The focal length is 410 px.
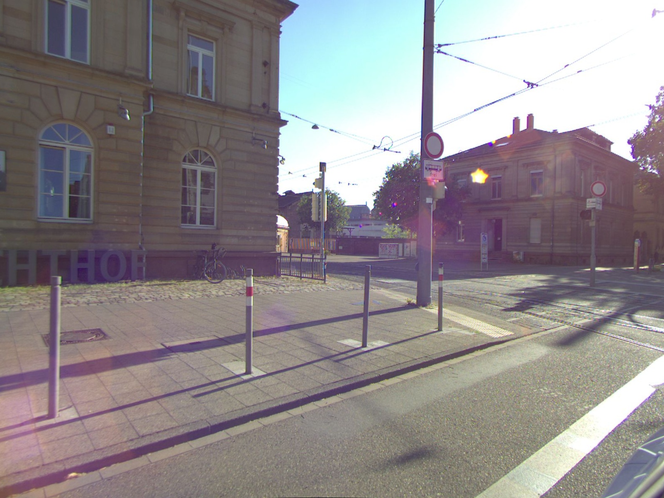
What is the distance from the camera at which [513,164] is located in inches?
1452

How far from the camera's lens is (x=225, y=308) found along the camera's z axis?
8.11 m

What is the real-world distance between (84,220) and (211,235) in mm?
3939

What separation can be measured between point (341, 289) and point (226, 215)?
5438 mm

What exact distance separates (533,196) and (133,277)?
32981 millimetres

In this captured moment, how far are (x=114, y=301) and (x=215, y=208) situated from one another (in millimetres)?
6780

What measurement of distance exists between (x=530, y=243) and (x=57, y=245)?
34.6m

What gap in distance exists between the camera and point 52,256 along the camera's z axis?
1060cm

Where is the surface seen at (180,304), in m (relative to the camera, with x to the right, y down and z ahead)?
(-3.13, 1.09, 8.41)

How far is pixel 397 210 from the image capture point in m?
35.7

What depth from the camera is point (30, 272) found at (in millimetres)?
10331

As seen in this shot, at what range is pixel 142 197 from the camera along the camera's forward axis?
13.0 m

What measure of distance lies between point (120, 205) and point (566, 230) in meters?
32.9

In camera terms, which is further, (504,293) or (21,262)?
(504,293)

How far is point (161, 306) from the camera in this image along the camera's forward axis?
8149mm

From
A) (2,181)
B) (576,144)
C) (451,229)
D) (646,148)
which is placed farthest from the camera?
(646,148)

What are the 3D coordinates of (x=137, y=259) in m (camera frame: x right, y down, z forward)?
(-5.92, 0.30, 12.42)

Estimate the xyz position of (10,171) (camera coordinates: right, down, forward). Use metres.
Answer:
(-8.31, -1.93, 10.40)

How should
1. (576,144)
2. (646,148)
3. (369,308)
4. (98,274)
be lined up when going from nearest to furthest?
(369,308), (98,274), (576,144), (646,148)

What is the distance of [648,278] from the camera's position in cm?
2049

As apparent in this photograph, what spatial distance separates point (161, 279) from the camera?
12.6 m

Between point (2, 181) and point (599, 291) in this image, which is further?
point (599, 291)

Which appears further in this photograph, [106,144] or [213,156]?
[213,156]
